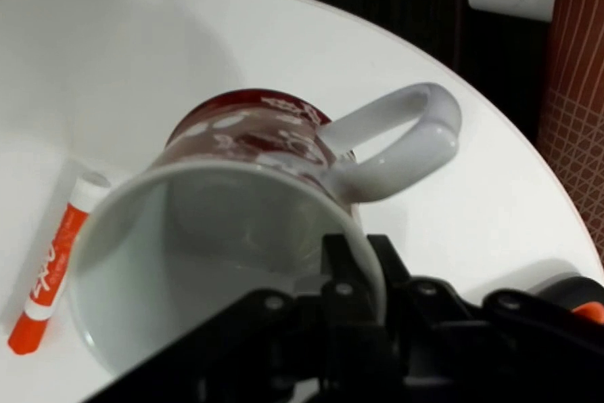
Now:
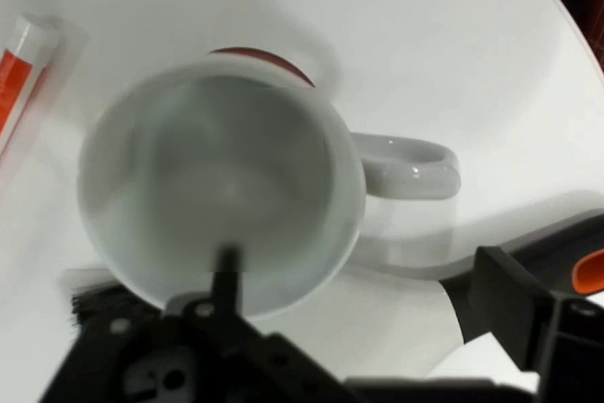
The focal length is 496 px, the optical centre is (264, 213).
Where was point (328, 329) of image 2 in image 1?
hidden
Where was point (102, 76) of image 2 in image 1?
hidden
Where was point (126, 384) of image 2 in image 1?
on the gripper
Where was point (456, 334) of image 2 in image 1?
hidden
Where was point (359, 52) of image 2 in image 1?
hidden
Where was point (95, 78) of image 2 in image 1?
hidden
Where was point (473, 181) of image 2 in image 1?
[456, 260]
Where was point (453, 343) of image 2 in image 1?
hidden
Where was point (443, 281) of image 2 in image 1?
hidden
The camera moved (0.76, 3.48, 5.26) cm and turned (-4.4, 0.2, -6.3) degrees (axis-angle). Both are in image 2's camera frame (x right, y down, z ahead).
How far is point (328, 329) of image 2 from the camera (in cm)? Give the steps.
Match in image 1: hidden, so can't triangulate
Depth by eye ≈ 25.7 cm
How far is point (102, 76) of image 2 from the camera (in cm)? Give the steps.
Match in image 1: hidden, so can't triangulate
Depth by eye ≈ 23.7 cm
